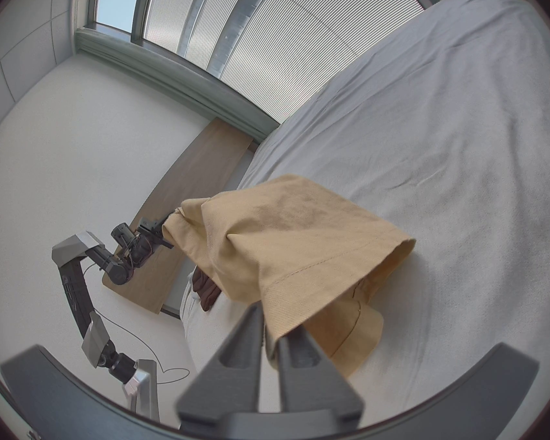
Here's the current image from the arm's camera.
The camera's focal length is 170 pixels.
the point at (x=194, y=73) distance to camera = 93.0 cm
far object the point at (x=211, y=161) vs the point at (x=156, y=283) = the point at (x=211, y=161)
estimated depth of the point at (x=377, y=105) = 29.2 cm
